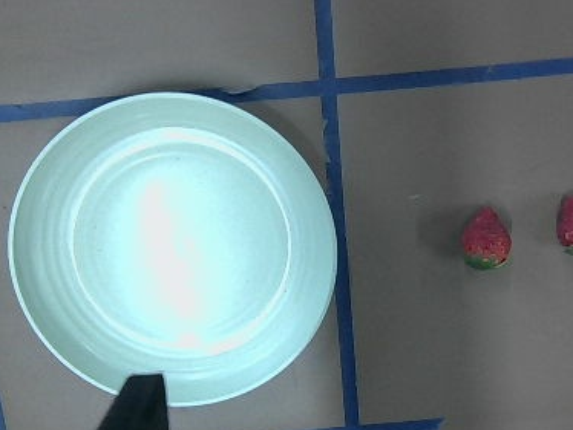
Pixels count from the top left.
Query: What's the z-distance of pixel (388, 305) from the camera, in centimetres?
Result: approximately 47.1 centimetres
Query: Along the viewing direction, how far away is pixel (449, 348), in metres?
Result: approximately 0.478 metres
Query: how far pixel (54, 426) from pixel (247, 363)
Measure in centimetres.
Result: approximately 14.1 centimetres
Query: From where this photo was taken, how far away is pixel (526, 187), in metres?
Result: approximately 0.451 metres
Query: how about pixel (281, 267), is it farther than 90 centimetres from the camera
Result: no
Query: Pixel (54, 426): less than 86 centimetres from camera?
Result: yes
